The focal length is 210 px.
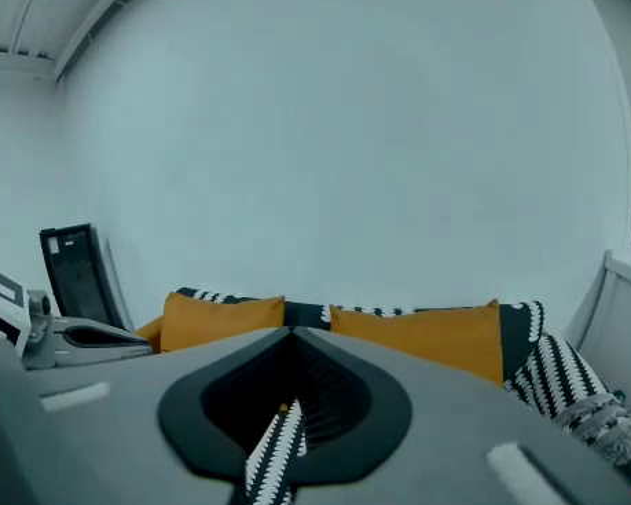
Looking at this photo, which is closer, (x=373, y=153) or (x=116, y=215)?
(x=373, y=153)

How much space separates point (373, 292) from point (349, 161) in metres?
0.423

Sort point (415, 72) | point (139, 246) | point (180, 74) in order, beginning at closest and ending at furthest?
point (415, 72), point (180, 74), point (139, 246)

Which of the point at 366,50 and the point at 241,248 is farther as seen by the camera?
the point at 241,248

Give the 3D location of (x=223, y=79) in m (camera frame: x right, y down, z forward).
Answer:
(-0.330, -0.636, 0.575)

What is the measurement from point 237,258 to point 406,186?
0.642 m

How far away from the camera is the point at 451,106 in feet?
1.541

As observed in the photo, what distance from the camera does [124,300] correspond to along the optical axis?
3.791 feet

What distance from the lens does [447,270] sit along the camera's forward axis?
24.00 inches

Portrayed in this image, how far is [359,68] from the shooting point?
0.490m

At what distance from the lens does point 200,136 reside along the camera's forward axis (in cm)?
66.6

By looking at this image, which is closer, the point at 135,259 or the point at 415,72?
the point at 415,72

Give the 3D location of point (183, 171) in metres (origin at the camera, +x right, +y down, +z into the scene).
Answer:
(-0.545, -0.332, 0.726)

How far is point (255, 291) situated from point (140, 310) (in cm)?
99.0

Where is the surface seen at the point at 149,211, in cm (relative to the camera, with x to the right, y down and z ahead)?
(-82.5, -19.4, 84.1)

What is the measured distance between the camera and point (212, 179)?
70.6 centimetres

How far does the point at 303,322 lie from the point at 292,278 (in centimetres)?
15.8

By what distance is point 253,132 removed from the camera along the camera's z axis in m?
0.619

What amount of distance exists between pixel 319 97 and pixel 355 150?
20.5 cm

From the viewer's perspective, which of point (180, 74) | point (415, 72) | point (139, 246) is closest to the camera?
point (415, 72)

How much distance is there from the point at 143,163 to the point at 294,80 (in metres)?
0.823

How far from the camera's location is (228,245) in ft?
2.518

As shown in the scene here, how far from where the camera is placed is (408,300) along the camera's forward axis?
2.184 ft
